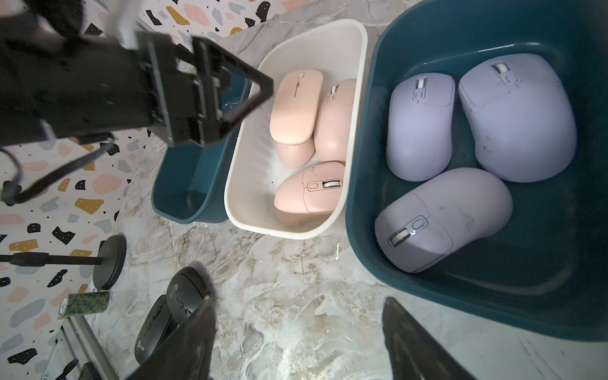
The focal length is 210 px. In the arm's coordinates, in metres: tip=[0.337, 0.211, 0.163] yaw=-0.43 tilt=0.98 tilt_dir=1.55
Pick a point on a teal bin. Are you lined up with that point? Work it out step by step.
Teal bin: at (526, 277)
Going straight down, the gripper lands at: (375, 297)
Error right in the image ~ 0.113 m
Error up in the image ~ 0.017 m
Image right, in the arm's axes = (cos(yaw), sin(yaw)) = (cos(-0.43), sin(-0.43)) = (0.909, -0.417)
Image up, in the arm's axes = (-sin(yaw), cos(yaw)) = (0.417, 0.909)
Move = error right * image right + error up * image up = 0.113 * (0.909, -0.417) + 0.017 * (0.417, 0.909) = (0.110, -0.032) m
Target = tip + move = (0.337, 0.211) + (0.110, -0.032) = (0.447, 0.179) m
Length of the move = sqrt(0.110**2 + (-0.032)**2) = 0.115 m
Lined up (within 0.02 m)? 0.115 >= 0.02, so no
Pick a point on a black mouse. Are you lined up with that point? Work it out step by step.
Black mouse: at (186, 289)
Going straight down, the gripper lands at: (375, 297)
Error right in the image ~ -0.263 m
Error up in the image ~ 0.003 m
Image right, in the arm's axes = (cos(yaw), sin(yaw)) = (cos(-0.43), sin(-0.43)) = (0.909, -0.417)
Image up, in the arm's axes = (-sin(yaw), cos(yaw)) = (0.417, 0.909)
Move = error right * image right + error up * image up = -0.263 * (0.909, -0.417) + 0.003 * (0.417, 0.909) = (-0.238, 0.112) m
Target = tip + move = (0.337, 0.211) + (-0.238, 0.112) = (0.099, 0.323) m
Length of the move = sqrt((-0.238)**2 + 0.112**2) = 0.263 m
Lined up (within 0.02 m)? 0.263 >= 0.02, so no
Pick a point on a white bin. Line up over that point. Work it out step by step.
White bin: at (328, 49)
Going straight down, the gripper lands at: (375, 297)
Error right in the image ~ -0.014 m
Error up in the image ~ 0.281 m
Image right, in the arm's axes = (cos(yaw), sin(yaw)) = (cos(-0.43), sin(-0.43)) = (0.909, -0.417)
Image up, in the arm's axes = (-sin(yaw), cos(yaw)) = (0.417, 0.909)
Move = error right * image right + error up * image up = -0.014 * (0.909, -0.417) + 0.281 * (0.417, 0.909) = (0.104, 0.261) m
Target = tip + move = (0.337, 0.211) + (0.104, 0.261) = (0.441, 0.472) m
Length of the move = sqrt(0.104**2 + 0.261**2) = 0.281 m
Lined up to begin with (within 0.02 m)? 0.281 >= 0.02, so no
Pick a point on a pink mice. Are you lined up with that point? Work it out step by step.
Pink mice: at (307, 197)
Going straight down, the gripper lands at: (375, 297)
Error right in the image ~ -0.054 m
Error up in the image ~ 0.095 m
Image right, in the arm's axes = (cos(yaw), sin(yaw)) = (cos(-0.43), sin(-0.43)) = (0.909, -0.417)
Image up, in the arm's axes = (-sin(yaw), cos(yaw)) = (0.417, 0.909)
Move = error right * image right + error up * image up = -0.054 * (0.909, -0.417) + 0.095 * (0.417, 0.909) = (-0.009, 0.109) m
Target = tip + move = (0.337, 0.211) + (-0.009, 0.109) = (0.328, 0.320) m
Length of the move = sqrt((-0.009)**2 + 0.109**2) = 0.109 m
Lined up (within 0.02 m)? 0.109 >= 0.02, so no
